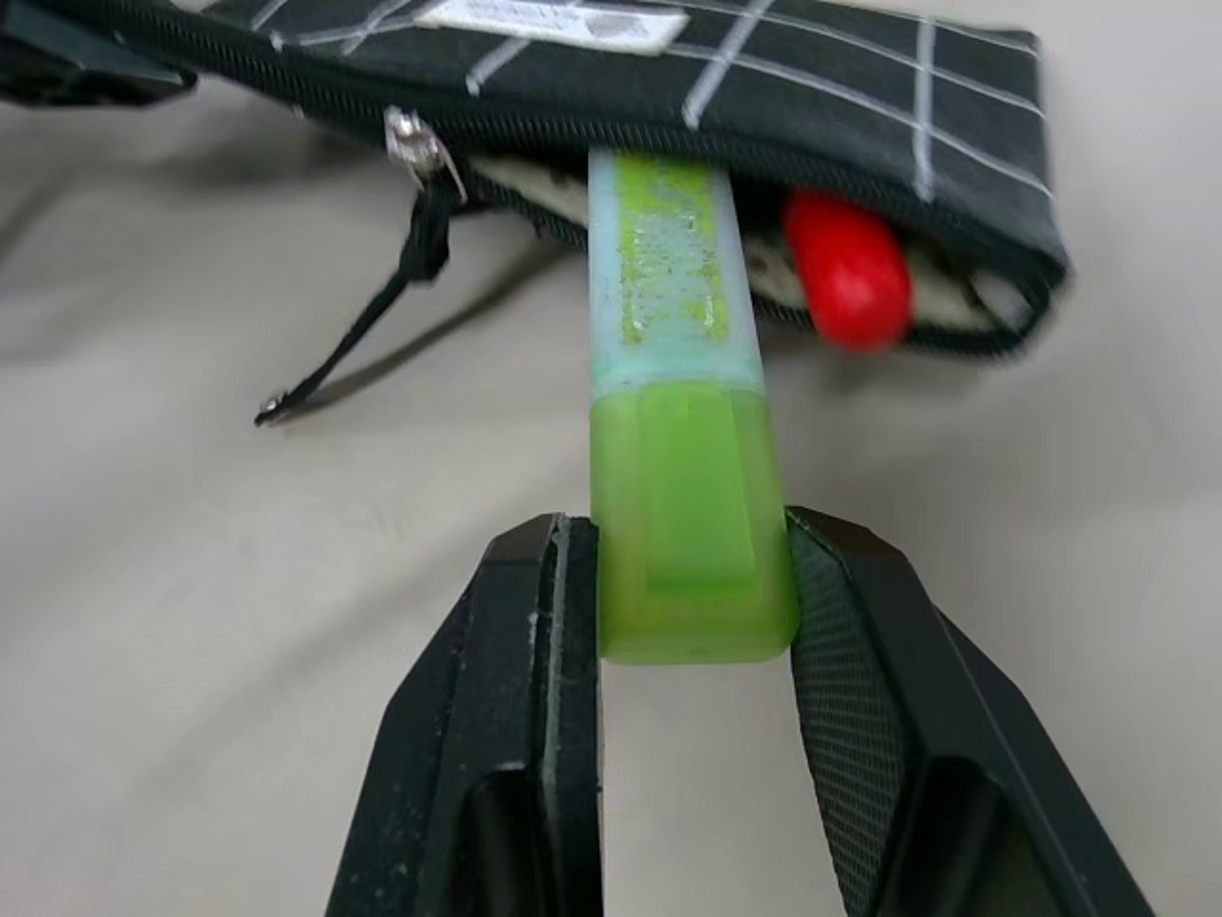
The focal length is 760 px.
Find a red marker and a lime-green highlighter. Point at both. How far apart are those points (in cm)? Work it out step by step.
Red marker: pixel (854, 277), depth: about 12.7 cm
Lime-green highlighter: pixel (684, 482), depth: about 9.2 cm
Gap across the image: about 4.7 cm
Depth gap = 12.7 - 9.2 = 3.5 cm
Total distance = sqrt(gap across the image^2 + depth gap^2) = sqrt(4.7^2 + 3.5^2) = 5.9 cm
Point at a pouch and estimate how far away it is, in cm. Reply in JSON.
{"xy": [905, 115], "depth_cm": 13.4}
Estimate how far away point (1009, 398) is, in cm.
16.8
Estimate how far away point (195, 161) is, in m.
0.225
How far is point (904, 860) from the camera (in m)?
0.062
